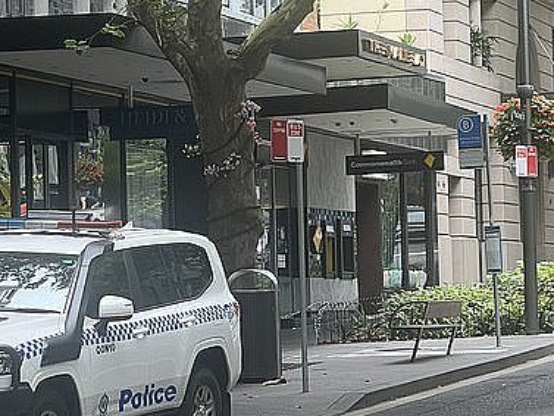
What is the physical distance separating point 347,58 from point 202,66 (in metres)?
6.88

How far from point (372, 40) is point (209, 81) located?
6813mm

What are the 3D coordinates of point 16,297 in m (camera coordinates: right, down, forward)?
(-1.98, 0.68, 11.77)

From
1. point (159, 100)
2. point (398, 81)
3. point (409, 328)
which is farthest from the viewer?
point (398, 81)

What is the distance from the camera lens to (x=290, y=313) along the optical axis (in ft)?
99.0

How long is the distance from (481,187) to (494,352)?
17364mm

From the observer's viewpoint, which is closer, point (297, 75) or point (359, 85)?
point (297, 75)

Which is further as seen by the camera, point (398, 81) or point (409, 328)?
point (398, 81)

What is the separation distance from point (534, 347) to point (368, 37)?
5.56 m

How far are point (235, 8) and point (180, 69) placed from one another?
31.4ft

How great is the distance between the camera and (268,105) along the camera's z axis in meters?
27.0

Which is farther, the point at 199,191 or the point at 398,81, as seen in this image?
the point at 398,81

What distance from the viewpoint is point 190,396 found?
13.1 m

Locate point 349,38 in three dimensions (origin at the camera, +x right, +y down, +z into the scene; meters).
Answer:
(1.11, -2.61, 23.95)

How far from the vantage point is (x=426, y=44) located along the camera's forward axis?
34.7 m

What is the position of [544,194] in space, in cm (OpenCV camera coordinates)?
(770, -38, 4460)

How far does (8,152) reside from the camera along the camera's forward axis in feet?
70.7

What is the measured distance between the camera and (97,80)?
23569mm

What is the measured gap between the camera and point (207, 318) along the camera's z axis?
13.5m

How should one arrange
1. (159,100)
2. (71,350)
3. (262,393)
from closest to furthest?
(71,350)
(262,393)
(159,100)

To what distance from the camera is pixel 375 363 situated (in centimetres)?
2134

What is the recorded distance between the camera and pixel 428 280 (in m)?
36.8

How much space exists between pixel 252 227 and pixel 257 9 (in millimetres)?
11173
